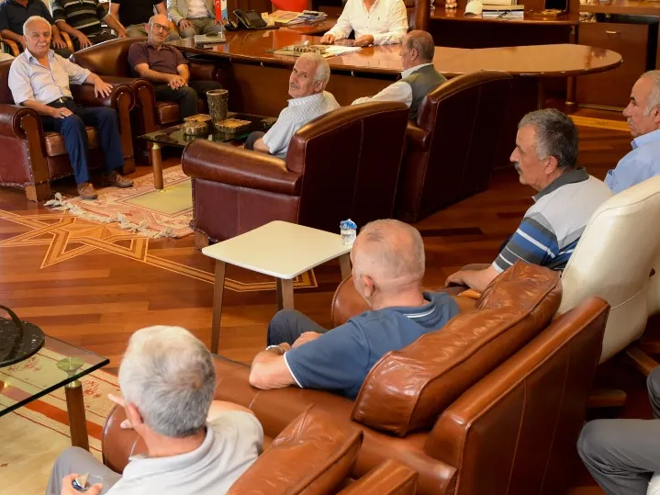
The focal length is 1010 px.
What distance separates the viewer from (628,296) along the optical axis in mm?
3479

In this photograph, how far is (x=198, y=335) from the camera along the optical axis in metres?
4.50

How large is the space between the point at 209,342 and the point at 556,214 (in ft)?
5.37

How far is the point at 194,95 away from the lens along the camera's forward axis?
7.40 m

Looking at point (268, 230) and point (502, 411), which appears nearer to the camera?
point (502, 411)

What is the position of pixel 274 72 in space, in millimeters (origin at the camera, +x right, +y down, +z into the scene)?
(-406, -1275, 7366)

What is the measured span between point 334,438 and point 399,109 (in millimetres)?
3242

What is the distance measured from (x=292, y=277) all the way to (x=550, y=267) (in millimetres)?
929

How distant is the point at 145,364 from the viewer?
6.65 feet

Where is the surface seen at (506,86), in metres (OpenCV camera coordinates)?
(1.03, -0.95, 6.11)

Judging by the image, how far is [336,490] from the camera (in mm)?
2104

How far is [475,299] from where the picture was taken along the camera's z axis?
339 centimetres

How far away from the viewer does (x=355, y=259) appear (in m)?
2.81

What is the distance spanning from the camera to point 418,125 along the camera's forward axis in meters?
5.65

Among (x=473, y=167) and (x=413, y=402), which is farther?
(x=473, y=167)

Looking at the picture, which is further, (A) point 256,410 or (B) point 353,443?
(A) point 256,410

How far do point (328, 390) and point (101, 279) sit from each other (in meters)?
2.66

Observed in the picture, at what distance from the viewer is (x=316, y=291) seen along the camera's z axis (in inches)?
196

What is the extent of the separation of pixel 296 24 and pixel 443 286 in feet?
14.6

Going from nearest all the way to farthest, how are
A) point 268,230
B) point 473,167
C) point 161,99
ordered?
point 268,230 → point 473,167 → point 161,99

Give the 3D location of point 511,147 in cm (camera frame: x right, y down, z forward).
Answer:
(117, -65, 674)

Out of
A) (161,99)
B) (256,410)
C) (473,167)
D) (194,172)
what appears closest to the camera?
(256,410)

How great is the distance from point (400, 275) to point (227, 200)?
248 cm
